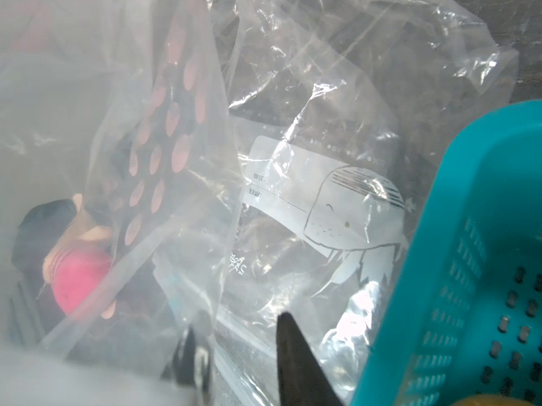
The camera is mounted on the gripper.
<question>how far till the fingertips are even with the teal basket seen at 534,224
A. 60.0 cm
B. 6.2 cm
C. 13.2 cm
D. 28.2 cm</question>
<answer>B</answer>
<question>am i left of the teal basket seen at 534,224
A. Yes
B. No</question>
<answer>A</answer>
